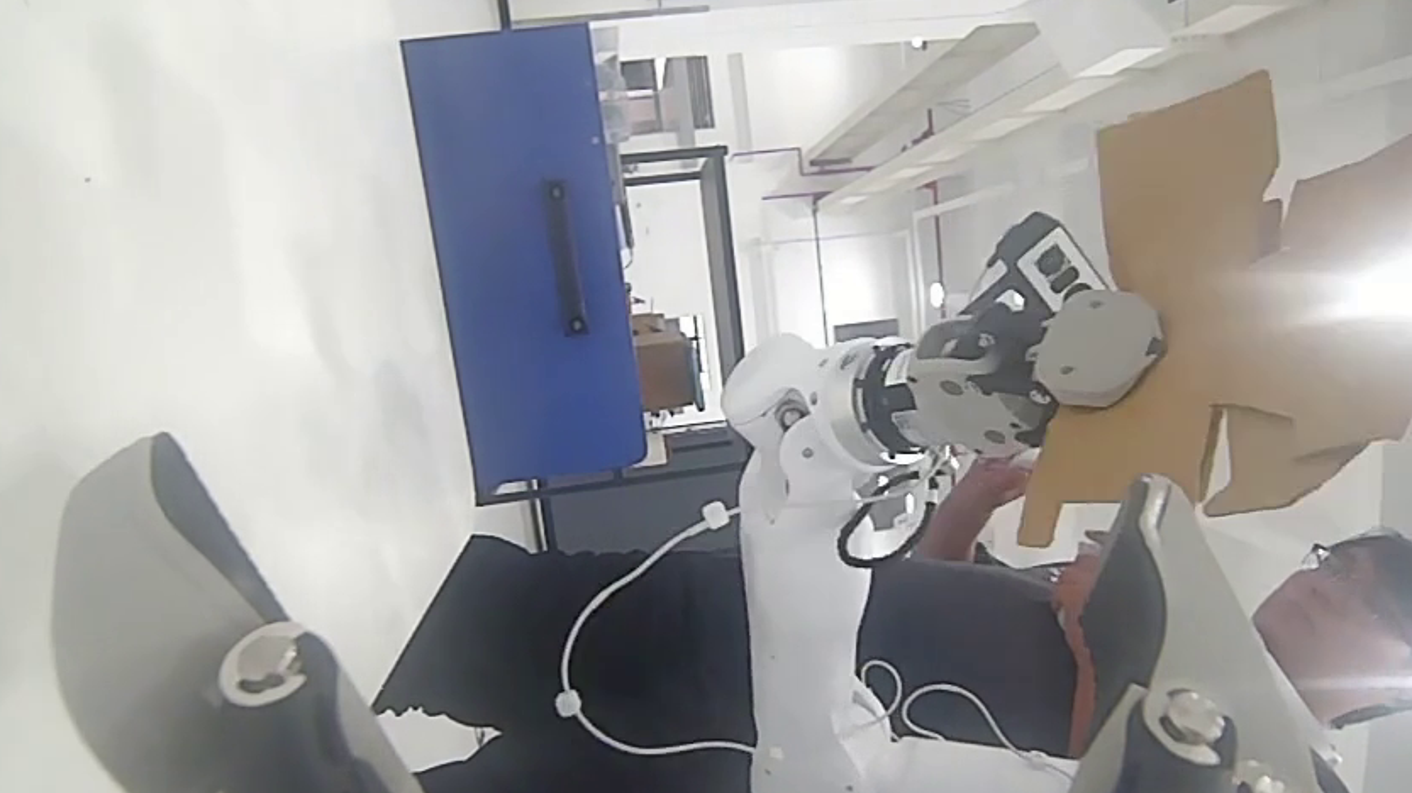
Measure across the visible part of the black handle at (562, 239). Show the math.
Real size ~ 13.8 cm
Edges: (553, 179), (577, 337)
Apparent size = sqrt((577 - 553)**2 + (337 - 179)**2) = 160 px
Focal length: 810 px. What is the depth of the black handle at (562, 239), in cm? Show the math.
Depth = focal length * real size / apparent size = 810 * 13.8 / 160 = 69.9 cm
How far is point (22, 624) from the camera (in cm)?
17.4
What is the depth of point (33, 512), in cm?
18.2
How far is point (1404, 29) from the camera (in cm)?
450.4
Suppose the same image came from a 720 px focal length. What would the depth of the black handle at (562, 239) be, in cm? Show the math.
Depth = focal length * real size / apparent size = 720 * 13.8 / 160 = 62.1 cm
